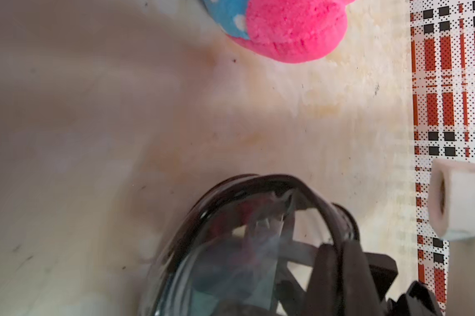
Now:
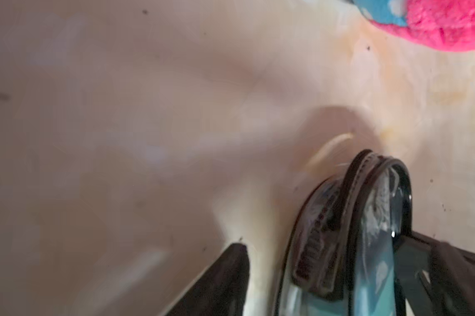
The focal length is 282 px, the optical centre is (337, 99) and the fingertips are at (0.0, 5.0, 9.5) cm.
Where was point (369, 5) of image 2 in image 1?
[220, 20]
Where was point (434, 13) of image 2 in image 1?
[265, 30]
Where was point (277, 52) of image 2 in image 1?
[125, 54]
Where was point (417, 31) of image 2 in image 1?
[257, 44]
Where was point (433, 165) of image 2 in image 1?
[306, 170]
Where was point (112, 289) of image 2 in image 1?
out of view
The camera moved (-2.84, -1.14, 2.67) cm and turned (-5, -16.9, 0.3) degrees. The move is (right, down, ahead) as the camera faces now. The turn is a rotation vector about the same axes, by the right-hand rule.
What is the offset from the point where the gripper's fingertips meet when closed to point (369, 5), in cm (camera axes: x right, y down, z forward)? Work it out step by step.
Match in image 1: (220, 20)
Lens distortion: small
With the camera's turn undone = (220, 20) rotated by (5, 16.9, -0.3) degrees = (307, 0)
Disparity in x = 307 - 369 = -62 px
Pixels from centre = 307 - 337 = -30 px
Depth = (focal length * move right - pixels from centre * move ahead) / disparity = (282 * (-2.84) - (-30) * 2.67) / (-62) = (-800.88 - (-80.1)) / (-62) = -720.78 / (-62) = 11.6 cm
Right of the camera: about 1.3 cm
Down from the camera: about -3.6 cm
Offset = (right, down, depth) - fingertips = (1.3, -3.6, 11.6) - (0.0, 5.0, 9.5) = (1.3, -8.6, 2.1) cm
Would closing now pinch that exact spot? no
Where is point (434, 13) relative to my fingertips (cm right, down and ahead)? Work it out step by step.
Match in image 1: (265, 30)
Lens distortion: small
With the camera's turn undone = (265, 30) rotated by (5, 16.9, -0.3) degrees = (349, 6)
Disparity in x = 349 - 434 = -85 px
Pixels from centre = 349 - 337 = 12 px
Depth = (focal length * move right - pixels from centre * move ahead) / disparity = (282 * (-2.84) - 12 * 2.67) / (-85) = (-800.88 - 32.04) / (-85) = -832.92 / (-85) = 9.8 cm
Right of the camera: about 3.4 cm
Down from the camera: about -2.8 cm
Offset = (right, down, depth) - fingertips = (3.4, -2.8, 9.8) - (0.0, 5.0, 9.5) = (3.4, -7.8, 0.3) cm
Would closing now pinch that exact spot? no
